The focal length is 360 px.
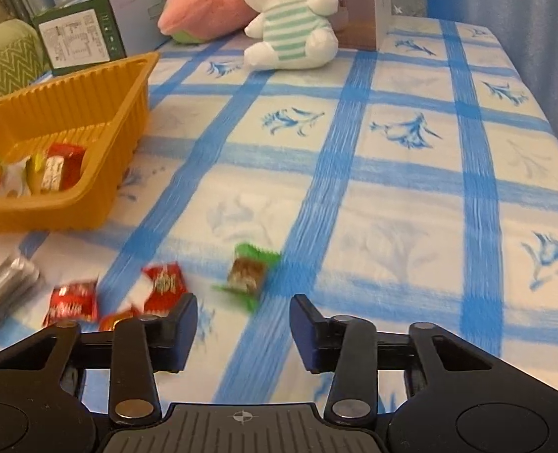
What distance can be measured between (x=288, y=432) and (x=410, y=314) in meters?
0.168

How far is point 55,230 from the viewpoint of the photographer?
0.284 meters

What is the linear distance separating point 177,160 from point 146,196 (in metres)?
0.047

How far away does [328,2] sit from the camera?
342mm

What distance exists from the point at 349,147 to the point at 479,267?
147mm

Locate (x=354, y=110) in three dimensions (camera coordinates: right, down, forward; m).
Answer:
(0.074, -0.111, 0.340)

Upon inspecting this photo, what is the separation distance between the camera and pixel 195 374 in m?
0.194

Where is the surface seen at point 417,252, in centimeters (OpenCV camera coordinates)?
(9.0, 1.7, 23.0)

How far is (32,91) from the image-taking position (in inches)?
14.06

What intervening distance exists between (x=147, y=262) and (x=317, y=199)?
0.430ft

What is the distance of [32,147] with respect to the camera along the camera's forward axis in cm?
38.3

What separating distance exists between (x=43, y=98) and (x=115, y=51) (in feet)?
0.555

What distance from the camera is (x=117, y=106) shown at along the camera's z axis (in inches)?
14.50

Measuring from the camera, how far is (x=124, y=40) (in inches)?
18.48

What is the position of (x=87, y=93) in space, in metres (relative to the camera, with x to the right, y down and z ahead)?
(-0.214, -0.151, 0.359)

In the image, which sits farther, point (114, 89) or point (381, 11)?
point (381, 11)

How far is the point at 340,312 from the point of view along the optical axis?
0.692ft

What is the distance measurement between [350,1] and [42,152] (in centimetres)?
42.0

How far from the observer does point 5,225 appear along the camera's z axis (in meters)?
0.276

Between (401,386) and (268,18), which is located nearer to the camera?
(401,386)

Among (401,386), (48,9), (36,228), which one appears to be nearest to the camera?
(401,386)

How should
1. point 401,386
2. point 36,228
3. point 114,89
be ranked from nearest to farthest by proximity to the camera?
point 401,386 < point 36,228 < point 114,89

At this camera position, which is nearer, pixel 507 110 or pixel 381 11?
pixel 507 110
